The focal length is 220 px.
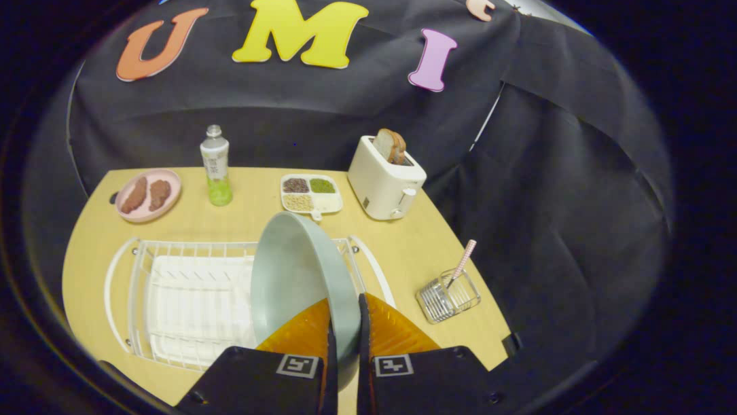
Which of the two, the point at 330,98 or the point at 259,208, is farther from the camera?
the point at 330,98

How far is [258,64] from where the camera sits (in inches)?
17.09

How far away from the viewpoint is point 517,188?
0.758 m

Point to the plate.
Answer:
(296, 280)

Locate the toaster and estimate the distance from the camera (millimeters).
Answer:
(385, 178), 508 millimeters

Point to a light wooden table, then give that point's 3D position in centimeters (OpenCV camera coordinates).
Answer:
[414, 246], at (12.6, 11.9, 57.6)

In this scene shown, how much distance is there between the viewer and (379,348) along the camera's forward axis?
0.078 m

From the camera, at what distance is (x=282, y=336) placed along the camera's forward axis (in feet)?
0.274

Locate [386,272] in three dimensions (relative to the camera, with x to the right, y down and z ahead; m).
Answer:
(0.042, 0.168, 0.479)

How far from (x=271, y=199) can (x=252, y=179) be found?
0.118 metres

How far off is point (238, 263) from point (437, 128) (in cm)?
87.6

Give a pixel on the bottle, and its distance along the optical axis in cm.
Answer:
(216,164), 38.8 cm

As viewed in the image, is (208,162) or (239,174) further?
(239,174)

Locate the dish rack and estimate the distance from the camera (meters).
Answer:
(183, 301), 0.242 meters

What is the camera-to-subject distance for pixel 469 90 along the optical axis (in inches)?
28.51

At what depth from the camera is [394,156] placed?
1.801 ft

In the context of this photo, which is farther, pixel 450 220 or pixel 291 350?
pixel 450 220

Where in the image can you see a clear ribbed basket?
[447,297]

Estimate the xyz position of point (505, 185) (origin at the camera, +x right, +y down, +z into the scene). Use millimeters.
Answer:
(596, -111, 814)

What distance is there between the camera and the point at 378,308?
0.118 metres

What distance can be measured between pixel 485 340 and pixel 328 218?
0.550 meters

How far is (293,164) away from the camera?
73.4 cm

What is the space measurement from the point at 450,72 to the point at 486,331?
0.974m
